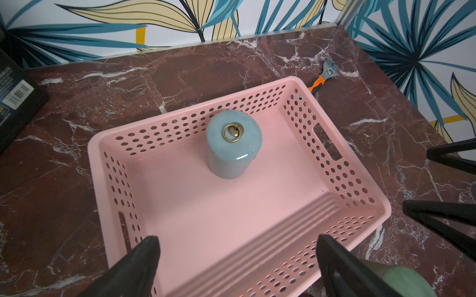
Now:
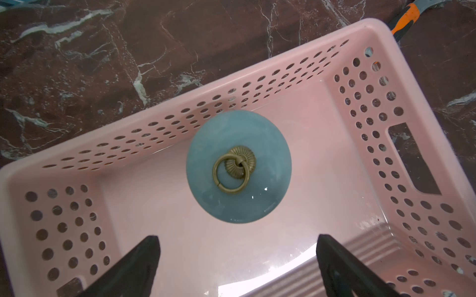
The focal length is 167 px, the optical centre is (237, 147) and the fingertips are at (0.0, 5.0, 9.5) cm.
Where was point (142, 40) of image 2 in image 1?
[166, 84]
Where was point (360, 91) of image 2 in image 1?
[296, 111]
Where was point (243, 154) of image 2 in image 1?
[237, 125]
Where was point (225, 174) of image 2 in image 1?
[229, 134]
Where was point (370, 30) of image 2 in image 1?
[294, 81]
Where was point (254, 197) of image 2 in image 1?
[243, 146]
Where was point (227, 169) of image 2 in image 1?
[229, 132]
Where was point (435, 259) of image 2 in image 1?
[354, 203]
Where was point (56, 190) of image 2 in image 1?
[113, 158]
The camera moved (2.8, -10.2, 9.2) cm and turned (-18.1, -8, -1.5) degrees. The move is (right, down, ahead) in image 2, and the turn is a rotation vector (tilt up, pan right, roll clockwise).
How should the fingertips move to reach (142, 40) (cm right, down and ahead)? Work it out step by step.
Same point in image 1: (166, 84)
Lens distortion: small
With the camera's turn undone = (166, 84) rotated by (18.1, 8, 1.5) degrees = (184, 17)
Shift in x = 184 − 142 = 42 px
Pixels from centre = 184 − 237 = -53 px
Depth = (focal length × move right − pixels from centre × move ahead) / shift = (167 × 2.8 − (-53) × 9.2) / 42 = (467.6 − (-487.6)) / 42 = 955.2 / 42 = 22.7 cm
Right of the camera ≈ -12.9 cm
Down from the camera ≈ -13.7 cm
Offset = (right, down, depth) − fingertips = (-12.9, -13.7, 22.7) − (0.0, 5.0, 9.5) = (-12.9, -18.7, 13.2) cm
Between the fingers? no
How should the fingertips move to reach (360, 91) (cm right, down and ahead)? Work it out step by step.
Same point in image 1: (296, 111)
Lens distortion: small
With the camera's turn undone = (296, 111) rotated by (18.1, 8, 1.5) degrees = (336, 47)
Shift in y = 47 − 91 = -44 px
Pixels from centre = 47 − 147 = -100 px
Depth = (focal length × move down − pixels from centre × move ahead) / shift = (167 × (-10.2) − (-100) × 9.2) / (-44) = (-1703.4 − (-920)) / (-44) = -783.4 / (-44) = 17.8 cm
Right of the camera ≈ 13.2 cm
Down from the camera ≈ -5.6 cm
Offset = (right, down, depth) − fingertips = (13.2, -5.6, 17.8) − (0.0, 5.0, 9.5) = (13.2, -10.6, 8.3) cm
Between the fingers? no
